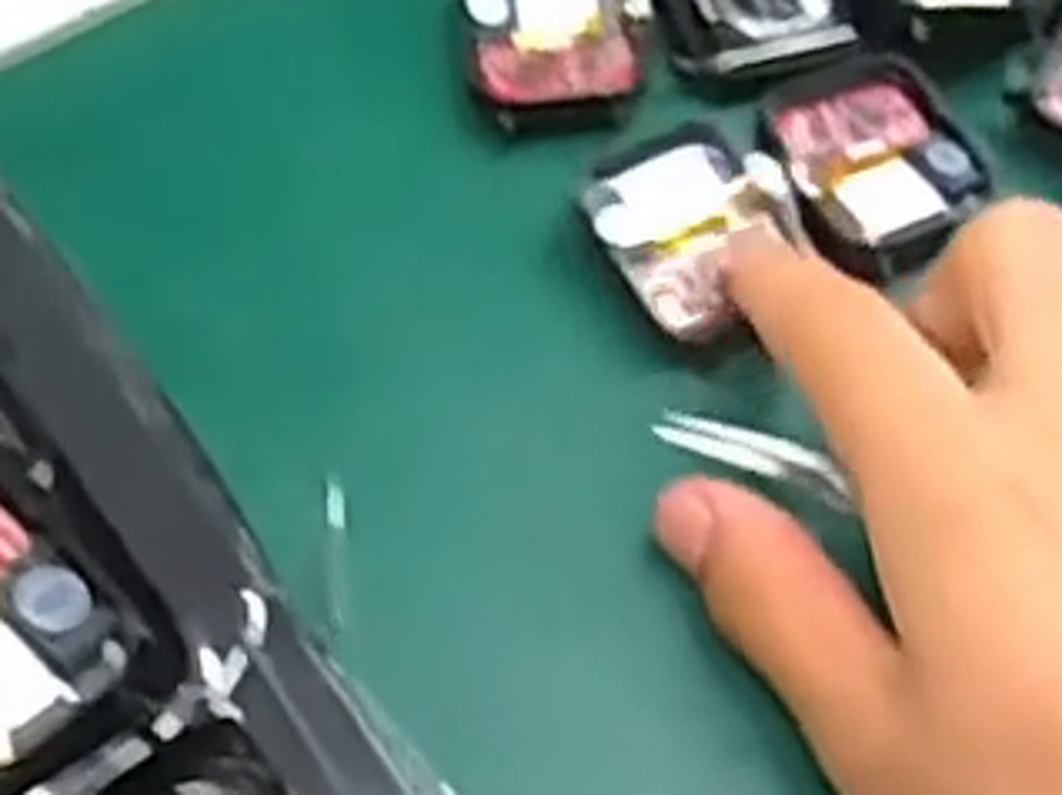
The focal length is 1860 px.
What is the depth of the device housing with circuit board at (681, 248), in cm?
35.9
